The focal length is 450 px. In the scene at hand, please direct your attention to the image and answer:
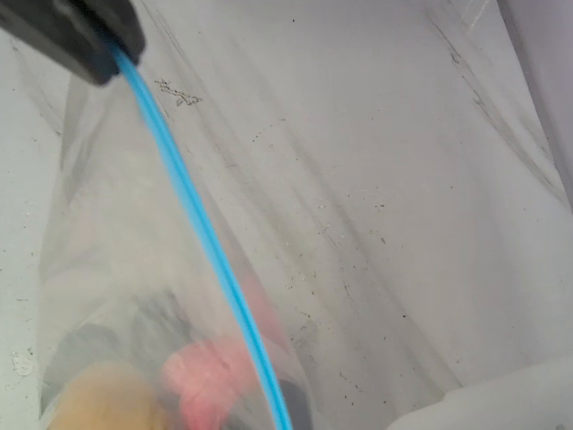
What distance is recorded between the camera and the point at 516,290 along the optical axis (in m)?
0.434

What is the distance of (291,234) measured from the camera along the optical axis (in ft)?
1.368

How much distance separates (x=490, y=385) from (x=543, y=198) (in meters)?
0.281

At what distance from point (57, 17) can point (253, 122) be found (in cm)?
39.8

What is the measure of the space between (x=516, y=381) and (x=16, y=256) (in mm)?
380

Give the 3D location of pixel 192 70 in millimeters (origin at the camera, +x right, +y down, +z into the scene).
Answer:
(-95, -136, 475)

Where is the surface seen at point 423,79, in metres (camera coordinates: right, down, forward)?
(0.158, -0.144, 0.528)

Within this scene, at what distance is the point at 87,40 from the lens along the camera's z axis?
0.232 feet

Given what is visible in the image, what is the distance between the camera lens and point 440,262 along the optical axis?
1.419 ft

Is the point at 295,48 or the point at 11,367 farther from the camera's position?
the point at 295,48

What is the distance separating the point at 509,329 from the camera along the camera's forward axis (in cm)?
41.5

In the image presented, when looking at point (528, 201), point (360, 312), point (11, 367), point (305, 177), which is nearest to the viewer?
point (11, 367)

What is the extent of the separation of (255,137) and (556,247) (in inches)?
12.94

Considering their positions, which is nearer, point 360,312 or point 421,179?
point 360,312

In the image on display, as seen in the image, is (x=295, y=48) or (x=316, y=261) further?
(x=295, y=48)

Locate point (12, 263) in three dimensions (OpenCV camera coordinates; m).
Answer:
(-0.216, 0.037, 0.364)

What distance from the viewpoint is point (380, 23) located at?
554 mm

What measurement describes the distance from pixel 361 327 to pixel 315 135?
0.617ft

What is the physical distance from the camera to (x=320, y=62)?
20.12 inches

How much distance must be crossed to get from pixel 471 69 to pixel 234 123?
29.9 cm

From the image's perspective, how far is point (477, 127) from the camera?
1.681 ft

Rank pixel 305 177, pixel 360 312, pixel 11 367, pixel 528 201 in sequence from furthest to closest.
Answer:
pixel 528 201 → pixel 305 177 → pixel 360 312 → pixel 11 367

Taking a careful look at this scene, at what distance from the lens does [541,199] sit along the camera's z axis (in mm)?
487
